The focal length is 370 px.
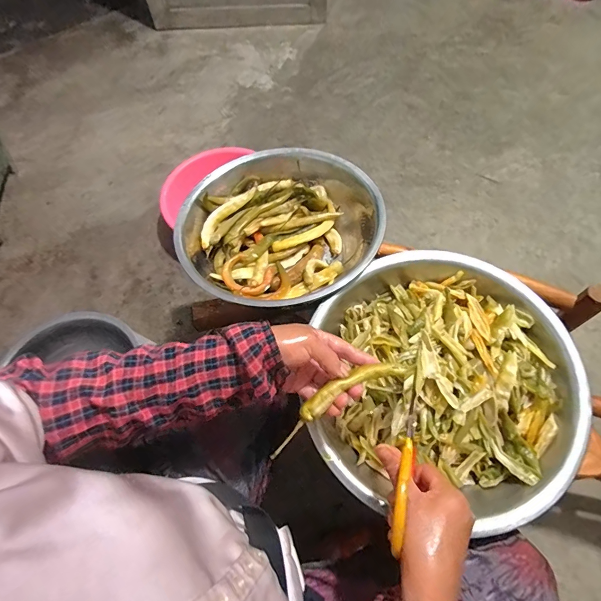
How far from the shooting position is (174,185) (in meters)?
1.119

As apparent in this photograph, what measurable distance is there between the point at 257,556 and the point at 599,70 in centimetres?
223.6

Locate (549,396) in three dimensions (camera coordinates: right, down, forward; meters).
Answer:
(0.323, 0.124, 0.480)

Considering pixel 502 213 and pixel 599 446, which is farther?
pixel 502 213

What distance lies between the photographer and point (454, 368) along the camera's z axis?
489 mm

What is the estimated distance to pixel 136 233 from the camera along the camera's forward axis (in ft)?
3.920

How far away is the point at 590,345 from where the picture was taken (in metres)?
1.005

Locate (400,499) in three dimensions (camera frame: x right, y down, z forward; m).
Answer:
(0.088, 0.176, 0.327)

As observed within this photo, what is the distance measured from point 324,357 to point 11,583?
276 mm

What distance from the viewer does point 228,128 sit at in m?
1.412

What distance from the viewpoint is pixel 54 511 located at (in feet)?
0.752

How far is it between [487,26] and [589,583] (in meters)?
2.333

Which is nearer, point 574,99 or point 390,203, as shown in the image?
point 390,203

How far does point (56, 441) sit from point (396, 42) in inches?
78.48

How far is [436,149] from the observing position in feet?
4.443

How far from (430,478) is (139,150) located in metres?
1.443

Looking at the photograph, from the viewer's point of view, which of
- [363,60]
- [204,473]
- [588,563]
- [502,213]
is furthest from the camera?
[363,60]

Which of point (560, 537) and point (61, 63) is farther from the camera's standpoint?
point (61, 63)

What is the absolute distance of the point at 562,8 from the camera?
1869 mm

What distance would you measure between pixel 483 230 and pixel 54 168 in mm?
1471

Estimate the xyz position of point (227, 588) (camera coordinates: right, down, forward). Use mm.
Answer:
(-52, 205, 264)

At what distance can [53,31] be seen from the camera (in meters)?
1.907

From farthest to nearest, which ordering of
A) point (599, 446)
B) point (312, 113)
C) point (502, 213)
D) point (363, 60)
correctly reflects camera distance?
1. point (363, 60)
2. point (312, 113)
3. point (502, 213)
4. point (599, 446)
